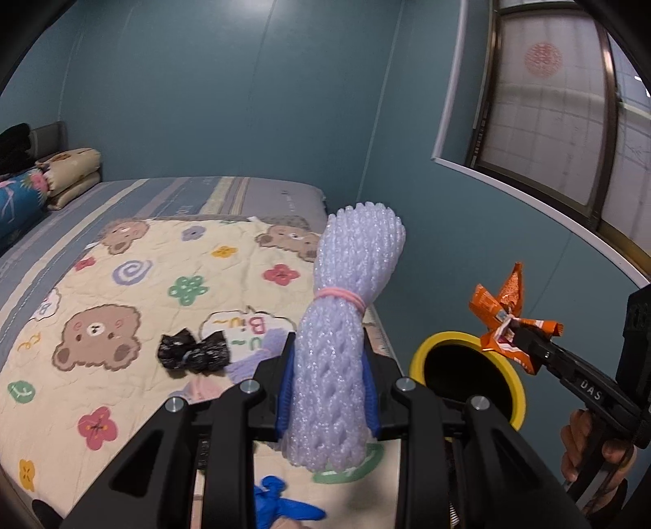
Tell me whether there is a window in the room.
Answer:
Yes, there is a window on the right-hand wall.
The bear-print quilt at column 122, row 285 to the black crumpled wrapper at column 193, row 352, how far?
Answer:
12.4 inches.
Distance of point column 367, row 66 relative to point column 294, row 420?
Answer:
74.0 inches.
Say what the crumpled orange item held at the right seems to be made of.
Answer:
It seems to be made of thin, shiny plastic, like a wrapper.
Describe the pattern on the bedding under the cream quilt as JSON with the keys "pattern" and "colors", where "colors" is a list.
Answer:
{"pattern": "stripes", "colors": ["blue", "grey", "cream"]}
